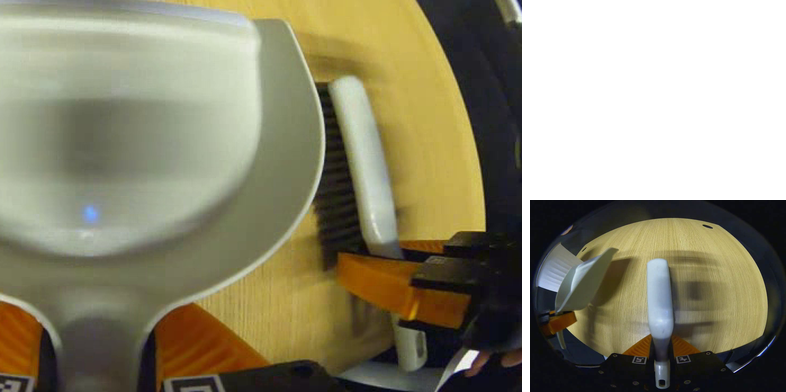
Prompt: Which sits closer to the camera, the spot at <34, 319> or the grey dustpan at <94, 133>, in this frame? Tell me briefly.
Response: I'd say the spot at <34, 319>.

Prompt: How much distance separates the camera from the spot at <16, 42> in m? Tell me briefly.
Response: I'd estimate 0.116 metres.

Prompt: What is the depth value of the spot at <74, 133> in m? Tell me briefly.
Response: I'd estimate 0.136 metres.

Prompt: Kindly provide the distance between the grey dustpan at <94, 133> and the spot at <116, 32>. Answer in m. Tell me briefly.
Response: 0.055 metres or so.

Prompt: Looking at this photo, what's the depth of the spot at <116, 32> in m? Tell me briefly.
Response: Depth: 0.139 metres.

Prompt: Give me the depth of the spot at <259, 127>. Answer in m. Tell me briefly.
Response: It's 0.179 metres away.

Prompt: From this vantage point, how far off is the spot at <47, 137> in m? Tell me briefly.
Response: Close to 0.130 metres.

